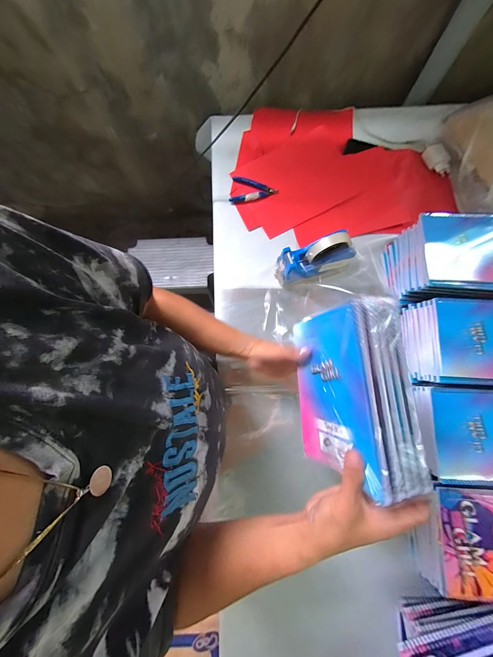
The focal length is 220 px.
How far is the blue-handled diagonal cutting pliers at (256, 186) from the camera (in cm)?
56.7
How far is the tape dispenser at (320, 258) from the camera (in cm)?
48.0
